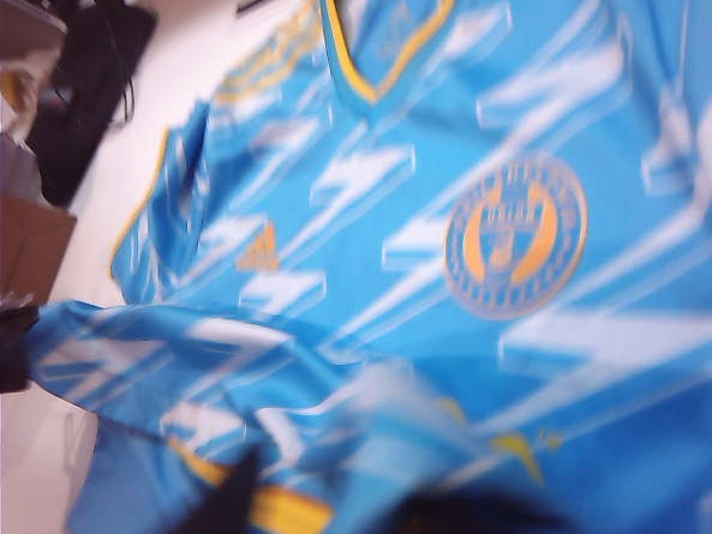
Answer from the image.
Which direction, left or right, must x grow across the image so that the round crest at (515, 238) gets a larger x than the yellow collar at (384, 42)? right
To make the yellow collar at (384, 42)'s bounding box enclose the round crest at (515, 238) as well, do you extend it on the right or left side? right
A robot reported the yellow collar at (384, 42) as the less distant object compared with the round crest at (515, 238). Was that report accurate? no
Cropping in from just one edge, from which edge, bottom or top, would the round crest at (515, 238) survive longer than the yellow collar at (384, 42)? top
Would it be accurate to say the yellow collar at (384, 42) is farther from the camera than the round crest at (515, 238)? yes
